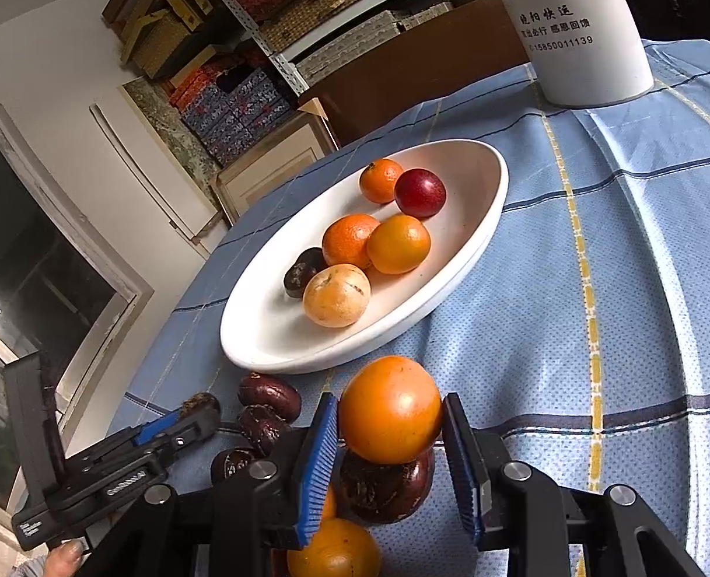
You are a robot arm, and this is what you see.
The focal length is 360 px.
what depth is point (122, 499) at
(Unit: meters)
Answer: 0.143 metres.
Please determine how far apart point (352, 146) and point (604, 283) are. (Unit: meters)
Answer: 0.578 metres.
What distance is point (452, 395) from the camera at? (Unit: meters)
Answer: 0.113 metres.
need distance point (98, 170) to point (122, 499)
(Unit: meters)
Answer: 1.488 metres.
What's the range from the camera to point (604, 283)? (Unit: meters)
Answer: 0.148 metres.
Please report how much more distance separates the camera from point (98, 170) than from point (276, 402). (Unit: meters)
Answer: 0.943 metres.
